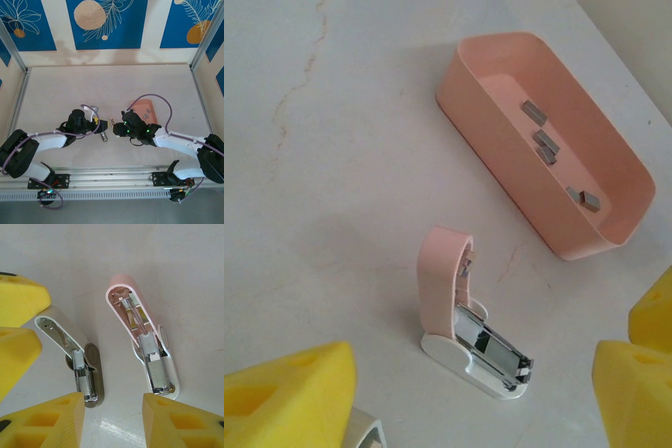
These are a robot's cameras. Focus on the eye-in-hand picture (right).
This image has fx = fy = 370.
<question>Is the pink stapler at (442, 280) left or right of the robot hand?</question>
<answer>left</answer>
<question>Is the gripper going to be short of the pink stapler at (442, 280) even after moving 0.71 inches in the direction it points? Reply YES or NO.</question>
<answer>YES</answer>
